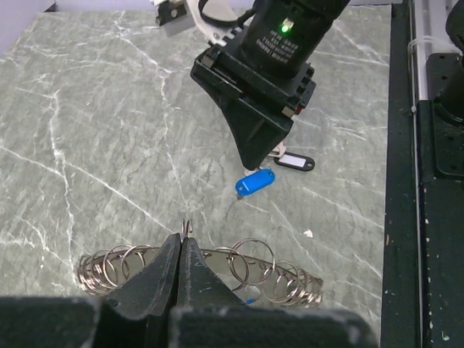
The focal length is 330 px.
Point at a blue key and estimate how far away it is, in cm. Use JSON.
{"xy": [257, 181], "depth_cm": 38.8}
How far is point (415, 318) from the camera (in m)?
0.29
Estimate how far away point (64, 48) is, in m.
0.63
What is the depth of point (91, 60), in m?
0.59
